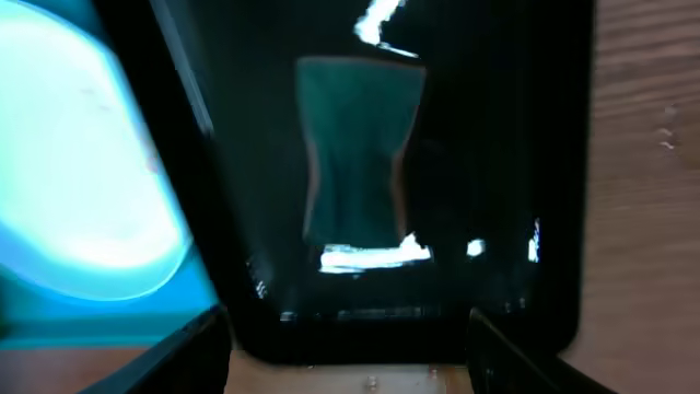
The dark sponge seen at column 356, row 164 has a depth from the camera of 7.2 inches.
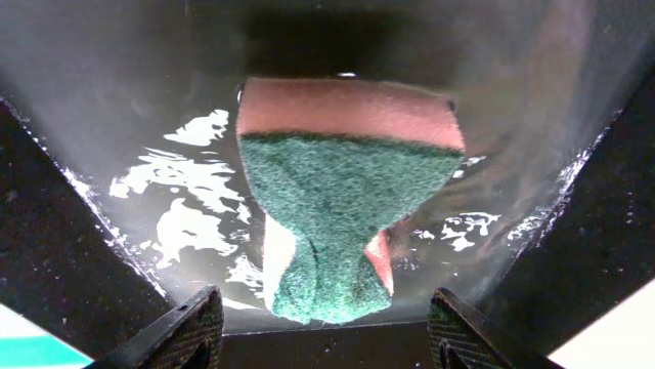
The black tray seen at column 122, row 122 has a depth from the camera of 3.7 inches.
